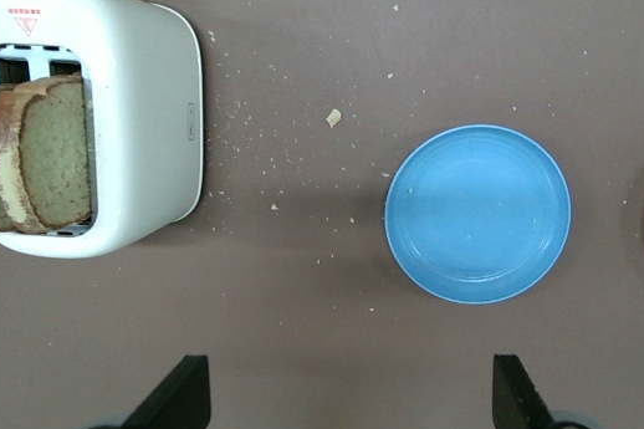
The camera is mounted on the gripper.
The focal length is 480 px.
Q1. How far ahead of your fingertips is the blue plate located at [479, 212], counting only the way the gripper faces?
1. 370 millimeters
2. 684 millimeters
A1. 1

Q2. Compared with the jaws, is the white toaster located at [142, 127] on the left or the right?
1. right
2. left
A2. 2

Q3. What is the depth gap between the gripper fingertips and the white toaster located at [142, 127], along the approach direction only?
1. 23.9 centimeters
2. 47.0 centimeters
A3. 1

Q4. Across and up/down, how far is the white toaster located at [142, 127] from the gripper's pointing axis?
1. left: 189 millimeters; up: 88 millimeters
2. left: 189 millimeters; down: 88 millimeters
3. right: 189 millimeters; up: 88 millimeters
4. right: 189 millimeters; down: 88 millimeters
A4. 1

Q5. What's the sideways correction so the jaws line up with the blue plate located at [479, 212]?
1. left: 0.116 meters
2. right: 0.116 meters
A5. 2

